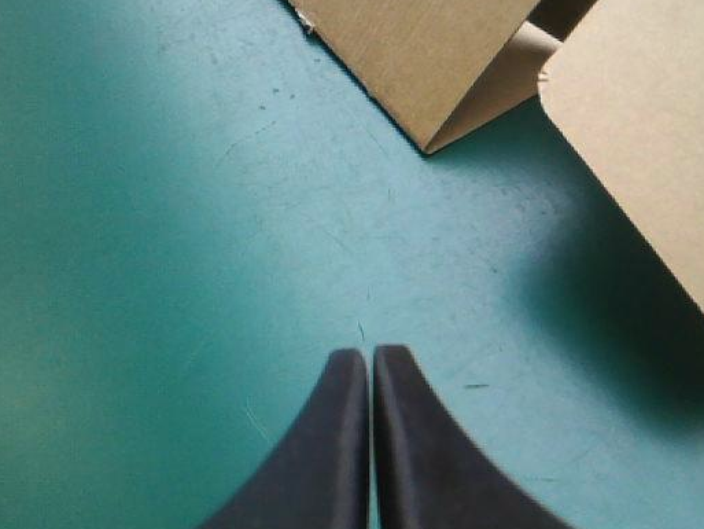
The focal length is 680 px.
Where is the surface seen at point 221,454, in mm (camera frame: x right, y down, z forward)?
(-49, 72, 266)

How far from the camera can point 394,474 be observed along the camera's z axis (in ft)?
0.267

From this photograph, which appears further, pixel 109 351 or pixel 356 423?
pixel 109 351

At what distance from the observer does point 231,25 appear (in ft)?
1.291

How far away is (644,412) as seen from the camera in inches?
10.16

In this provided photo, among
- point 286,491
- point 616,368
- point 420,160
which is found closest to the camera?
point 286,491

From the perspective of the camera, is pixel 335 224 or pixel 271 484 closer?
pixel 271 484

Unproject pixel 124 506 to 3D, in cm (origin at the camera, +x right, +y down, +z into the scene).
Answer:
(-8.4, 8.9, 26.0)

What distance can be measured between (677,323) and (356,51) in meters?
0.204

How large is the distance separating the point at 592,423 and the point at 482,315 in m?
0.058

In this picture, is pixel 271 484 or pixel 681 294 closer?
pixel 271 484

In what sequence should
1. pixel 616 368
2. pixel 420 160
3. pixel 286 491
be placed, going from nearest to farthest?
1. pixel 286 491
2. pixel 616 368
3. pixel 420 160

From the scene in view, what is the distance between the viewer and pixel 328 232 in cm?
31.2

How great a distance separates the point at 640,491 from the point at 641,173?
0.113 m

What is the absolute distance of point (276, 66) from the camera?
0.372 meters

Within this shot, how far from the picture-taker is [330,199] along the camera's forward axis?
322 mm

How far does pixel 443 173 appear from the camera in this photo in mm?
322

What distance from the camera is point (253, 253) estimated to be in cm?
31.0

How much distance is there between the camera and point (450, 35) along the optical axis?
0.307 meters

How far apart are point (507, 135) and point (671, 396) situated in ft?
0.461

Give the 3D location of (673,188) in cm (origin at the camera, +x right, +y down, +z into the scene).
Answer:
(9.7, -2.3, 20.5)

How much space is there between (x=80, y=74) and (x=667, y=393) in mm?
337

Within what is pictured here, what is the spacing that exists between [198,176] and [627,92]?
8.14 inches
